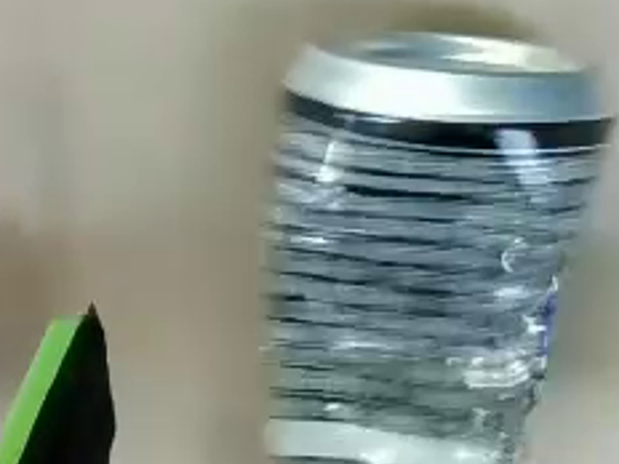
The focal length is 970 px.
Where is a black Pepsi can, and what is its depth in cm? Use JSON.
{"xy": [420, 342], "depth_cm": 13.0}
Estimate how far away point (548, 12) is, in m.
0.17
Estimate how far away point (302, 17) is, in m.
0.17
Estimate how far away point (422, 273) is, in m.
0.13
